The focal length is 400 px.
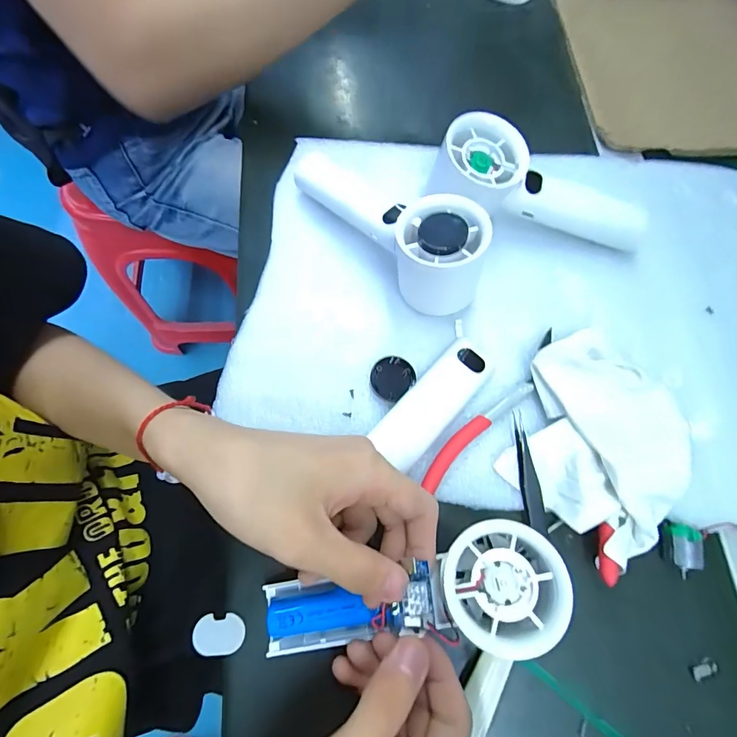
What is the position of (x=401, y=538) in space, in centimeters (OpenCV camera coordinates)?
(1.8, 9.2, 21.8)

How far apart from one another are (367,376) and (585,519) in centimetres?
15.5

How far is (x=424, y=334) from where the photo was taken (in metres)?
0.279

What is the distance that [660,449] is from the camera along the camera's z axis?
0.237 metres

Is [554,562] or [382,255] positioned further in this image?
[382,255]

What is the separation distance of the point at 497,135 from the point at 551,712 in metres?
0.349

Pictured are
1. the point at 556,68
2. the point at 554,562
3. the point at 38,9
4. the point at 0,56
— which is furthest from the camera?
the point at 0,56

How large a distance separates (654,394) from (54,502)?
386 millimetres

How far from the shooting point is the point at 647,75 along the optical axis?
0.423m

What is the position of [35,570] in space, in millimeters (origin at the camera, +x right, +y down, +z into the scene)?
(-205, 125, 248)

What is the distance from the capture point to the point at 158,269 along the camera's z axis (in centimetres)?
106.6

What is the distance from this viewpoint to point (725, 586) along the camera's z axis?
0.796 feet

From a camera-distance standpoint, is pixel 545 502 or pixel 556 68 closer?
pixel 545 502

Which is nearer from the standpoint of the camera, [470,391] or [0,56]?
[470,391]

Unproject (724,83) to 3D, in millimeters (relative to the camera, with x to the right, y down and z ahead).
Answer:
(364, -291, 411)

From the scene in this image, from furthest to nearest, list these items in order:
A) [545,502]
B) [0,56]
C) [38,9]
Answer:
1. [0,56]
2. [38,9]
3. [545,502]

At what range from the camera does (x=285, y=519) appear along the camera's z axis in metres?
0.177

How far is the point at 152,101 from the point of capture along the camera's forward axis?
327 millimetres

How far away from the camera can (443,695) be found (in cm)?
18.6

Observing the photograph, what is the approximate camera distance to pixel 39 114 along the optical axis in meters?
0.480

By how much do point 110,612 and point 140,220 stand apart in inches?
20.40

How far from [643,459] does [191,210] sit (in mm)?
579
